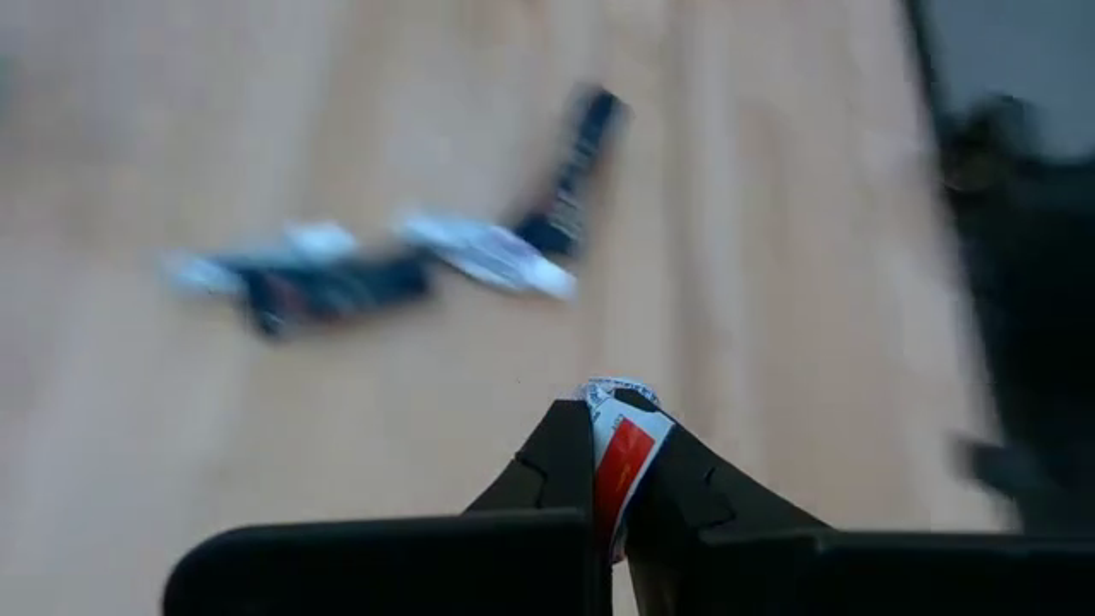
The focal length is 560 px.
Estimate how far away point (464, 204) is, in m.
0.344
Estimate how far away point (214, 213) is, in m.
0.327
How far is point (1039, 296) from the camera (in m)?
0.350
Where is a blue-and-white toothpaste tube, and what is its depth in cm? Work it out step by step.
Position in the image: (469, 242)
Edges: (411, 214), (573, 295)
Size in the image = sqrt((573 - 411)**2 + (295 - 214)**2) = 181 px
Physical size ~ 10.5 cm
Distance = focal length * physical size / size in the image = 560 * 10.5 / 181 = 32.5 cm
